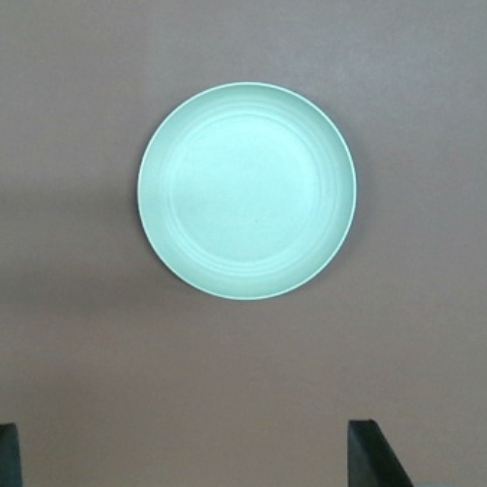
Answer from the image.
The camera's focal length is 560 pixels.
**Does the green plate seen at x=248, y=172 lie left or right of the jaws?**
right

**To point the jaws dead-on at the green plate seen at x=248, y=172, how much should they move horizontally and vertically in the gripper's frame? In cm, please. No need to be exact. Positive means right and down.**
[4, -7]

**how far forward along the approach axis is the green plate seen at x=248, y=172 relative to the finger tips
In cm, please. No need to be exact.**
43

